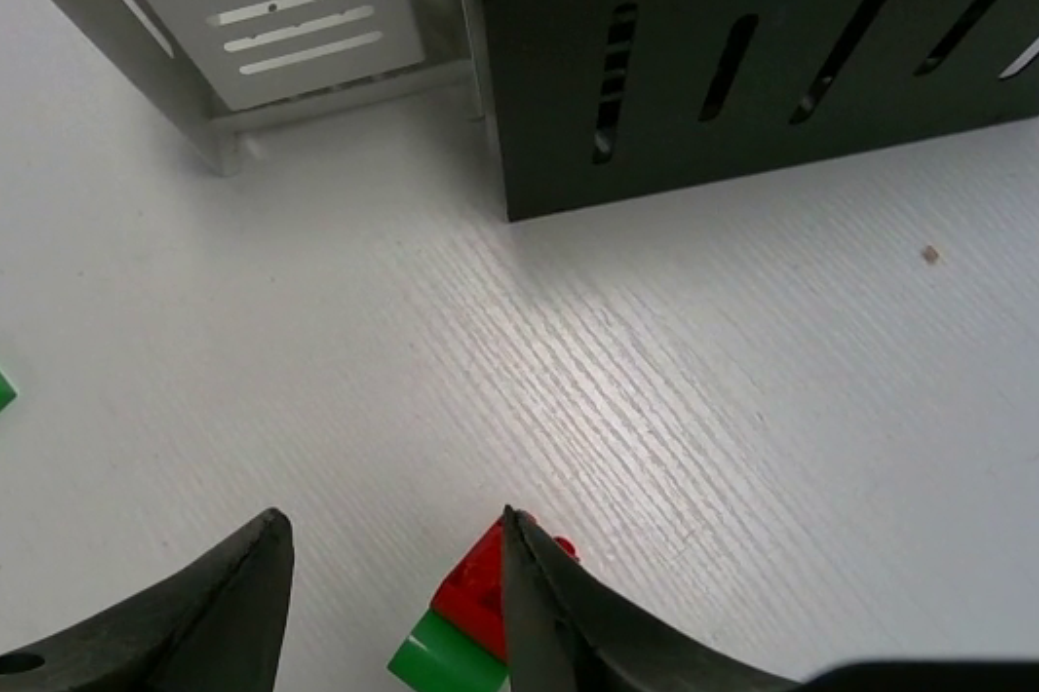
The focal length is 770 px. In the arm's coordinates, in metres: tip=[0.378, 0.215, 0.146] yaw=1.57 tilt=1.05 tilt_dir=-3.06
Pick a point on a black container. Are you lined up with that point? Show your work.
Black container: pixel (636, 80)
Going straight down, the gripper lands at: (458, 547)
Error right in the picture ≈ 0.056 m
Error up in the picture ≈ 0.122 m
Picture right, in the arm's axes = (cos(yaw), sin(yaw)) = (cos(1.57), sin(1.57)) = (0.001, 1.000)
Picture up, in the arm's axes = (-sin(yaw), cos(yaw)) = (-1.000, 0.001)
Move = error right × picture right + error up × picture up = 0.056 × (0.001, 1.000) + 0.122 × (-1.000, 0.001) = (-0.122, 0.056) m
Target = tip + move = (0.378, 0.215) + (-0.122, 0.056) = (0.256, 0.271) m
Distance to move = √((-0.122)² + 0.056²) = 0.134 m
Lined up (within 0.02 m)? 0.134 ≥ 0.02, so no
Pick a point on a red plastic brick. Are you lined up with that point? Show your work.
Red plastic brick: pixel (468, 597)
Going straight down, the gripper lands at: (458, 547)
Error right in the picture ≈ 0.008 m
Error up in the picture ≈ -0.016 m
Picture right, in the arm's axes = (cos(yaw), sin(yaw)) = (cos(1.57), sin(1.57)) = (0.001, 1.000)
Picture up, in the arm's axes = (-sin(yaw), cos(yaw)) = (-1.000, 0.001)
Move = error right × picture right + error up × picture up = 0.008 × (0.001, 1.000) + (-0.016) × (-1.000, 0.001) = (0.016, 0.008) m
Target = tip + move = (0.378, 0.215) + (0.016, 0.008) = (0.394, 0.223) m
Distance to move = √(0.016² + 0.008²) = 0.018 m
Lined up (within 0.02 m)? 0.018 < 0.02, so yes
